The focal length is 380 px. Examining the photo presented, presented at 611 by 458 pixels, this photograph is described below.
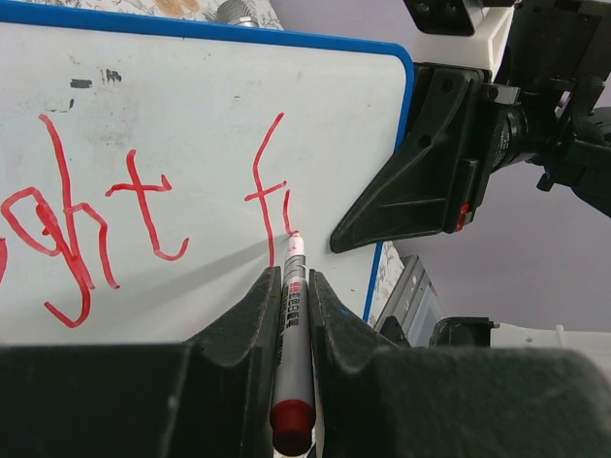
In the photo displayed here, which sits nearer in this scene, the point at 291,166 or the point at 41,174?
the point at 41,174

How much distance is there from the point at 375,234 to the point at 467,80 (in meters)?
0.10

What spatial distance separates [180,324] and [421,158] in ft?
0.54

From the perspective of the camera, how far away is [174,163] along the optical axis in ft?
0.51

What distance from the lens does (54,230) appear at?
0.451 ft

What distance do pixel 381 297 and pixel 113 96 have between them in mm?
501

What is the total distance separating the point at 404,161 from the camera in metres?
0.22

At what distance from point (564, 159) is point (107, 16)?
11.05 inches

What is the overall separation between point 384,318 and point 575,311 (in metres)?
0.34

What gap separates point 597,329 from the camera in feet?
2.08

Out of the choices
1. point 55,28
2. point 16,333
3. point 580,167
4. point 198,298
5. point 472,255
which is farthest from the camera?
point 472,255

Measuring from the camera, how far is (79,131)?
5.16 inches

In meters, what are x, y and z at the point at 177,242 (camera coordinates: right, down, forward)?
(-0.057, 0.006, 0.168)

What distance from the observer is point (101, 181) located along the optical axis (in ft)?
0.46

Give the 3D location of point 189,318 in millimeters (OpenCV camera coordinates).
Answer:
(-57, 44, 186)

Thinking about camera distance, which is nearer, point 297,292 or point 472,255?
point 297,292

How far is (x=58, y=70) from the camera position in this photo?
4.79 inches

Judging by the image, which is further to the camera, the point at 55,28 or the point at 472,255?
the point at 472,255

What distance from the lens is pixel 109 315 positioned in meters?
0.16

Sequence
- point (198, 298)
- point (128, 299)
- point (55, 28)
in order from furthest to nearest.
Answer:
point (198, 298) → point (128, 299) → point (55, 28)

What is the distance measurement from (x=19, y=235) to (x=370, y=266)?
0.20 metres

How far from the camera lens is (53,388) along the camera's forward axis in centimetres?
3.1

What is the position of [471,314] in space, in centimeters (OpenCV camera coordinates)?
(31.8, 16.4, 72.8)
